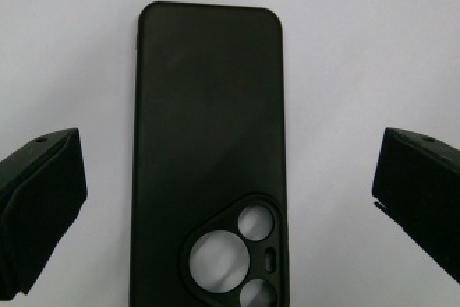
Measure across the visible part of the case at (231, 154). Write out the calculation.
Physical size ~ 7.7 cm
Opposite edges: (134, 154), (285, 154)
Apparent size = 285 - 134 = 151 px
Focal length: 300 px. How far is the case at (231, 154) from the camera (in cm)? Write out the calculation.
Depth = focal length * physical size / apparent size = 300 * 7.7 / 151 = 15.3 cm
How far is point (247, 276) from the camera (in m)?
0.15
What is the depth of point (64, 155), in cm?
7.2
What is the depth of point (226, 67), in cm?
16.0
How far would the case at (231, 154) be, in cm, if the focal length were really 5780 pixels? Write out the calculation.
Depth = focal length * physical size / apparent size = 5780 * 7.7 / 151 = 294.7 cm
